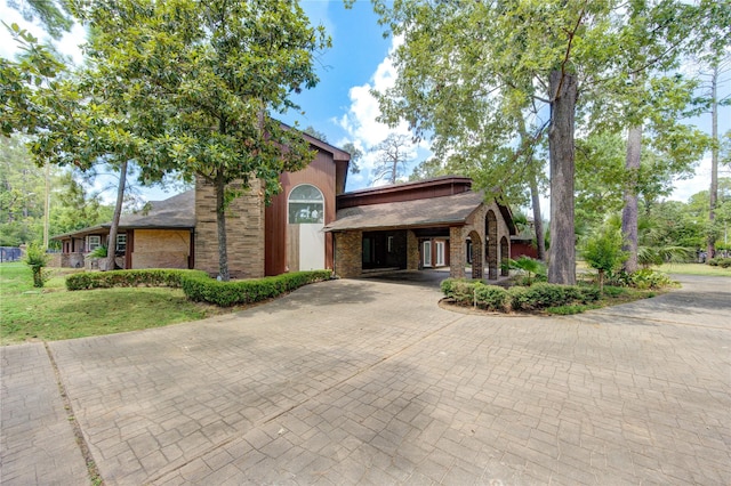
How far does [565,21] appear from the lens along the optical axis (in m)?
6.46

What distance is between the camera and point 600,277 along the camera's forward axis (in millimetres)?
9336

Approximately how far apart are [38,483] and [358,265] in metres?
13.1

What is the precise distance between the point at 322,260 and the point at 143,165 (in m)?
8.99

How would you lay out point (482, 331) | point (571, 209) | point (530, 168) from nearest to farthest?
point (482, 331) < point (571, 209) < point (530, 168)

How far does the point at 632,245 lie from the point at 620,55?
876cm

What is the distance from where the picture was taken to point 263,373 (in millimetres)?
4043

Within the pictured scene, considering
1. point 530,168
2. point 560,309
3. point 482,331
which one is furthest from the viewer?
point 530,168

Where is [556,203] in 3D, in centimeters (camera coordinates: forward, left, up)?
(897, -618, 127)

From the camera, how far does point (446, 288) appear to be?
337 inches

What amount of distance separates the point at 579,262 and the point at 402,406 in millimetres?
31587

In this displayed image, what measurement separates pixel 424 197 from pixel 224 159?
34.7 feet

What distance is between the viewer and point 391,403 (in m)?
3.22

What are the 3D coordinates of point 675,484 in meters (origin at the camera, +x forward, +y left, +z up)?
(2.11, -2.35, -1.83)

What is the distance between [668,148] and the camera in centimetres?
875

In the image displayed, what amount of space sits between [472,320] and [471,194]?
887 centimetres

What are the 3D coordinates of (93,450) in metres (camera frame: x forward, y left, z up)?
(2.52, 2.47, -1.88)

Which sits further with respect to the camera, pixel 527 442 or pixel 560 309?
pixel 560 309

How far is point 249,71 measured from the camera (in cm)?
777

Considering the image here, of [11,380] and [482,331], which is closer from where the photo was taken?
[11,380]

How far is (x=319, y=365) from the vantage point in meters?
4.29

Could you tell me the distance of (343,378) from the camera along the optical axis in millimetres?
3859

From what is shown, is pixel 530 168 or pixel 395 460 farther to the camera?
pixel 530 168
